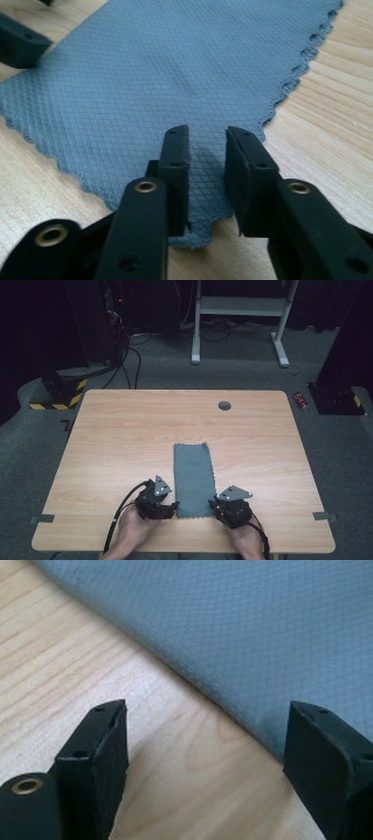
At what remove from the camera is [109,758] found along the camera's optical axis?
77 mm

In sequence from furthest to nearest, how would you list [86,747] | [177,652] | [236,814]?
[177,652], [236,814], [86,747]

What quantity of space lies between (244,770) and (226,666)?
0.035m

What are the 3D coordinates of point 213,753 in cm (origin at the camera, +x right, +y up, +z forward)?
(0.9, -1.8, 11.2)

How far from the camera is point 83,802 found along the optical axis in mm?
69

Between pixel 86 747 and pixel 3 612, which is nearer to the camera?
pixel 86 747

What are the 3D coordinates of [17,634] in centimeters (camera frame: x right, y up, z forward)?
(-6.8, 2.6, 13.1)

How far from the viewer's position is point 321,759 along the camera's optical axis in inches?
3.01

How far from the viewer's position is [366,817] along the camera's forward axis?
0.069m

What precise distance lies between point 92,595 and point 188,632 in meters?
0.043

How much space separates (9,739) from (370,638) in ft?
0.425

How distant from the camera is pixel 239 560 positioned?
0.144 meters

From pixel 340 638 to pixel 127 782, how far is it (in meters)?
0.087

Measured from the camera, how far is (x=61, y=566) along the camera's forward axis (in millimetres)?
140

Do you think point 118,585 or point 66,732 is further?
point 118,585

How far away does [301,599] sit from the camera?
12.9 cm

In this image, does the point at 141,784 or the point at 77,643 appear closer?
the point at 141,784

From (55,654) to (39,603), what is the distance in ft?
0.088

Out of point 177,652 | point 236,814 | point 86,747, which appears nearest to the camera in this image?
point 86,747

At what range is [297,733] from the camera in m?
0.087

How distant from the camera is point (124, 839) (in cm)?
10.1

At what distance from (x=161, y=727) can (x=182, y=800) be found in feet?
0.085

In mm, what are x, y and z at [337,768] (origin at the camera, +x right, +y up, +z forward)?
(32, -15, 71)
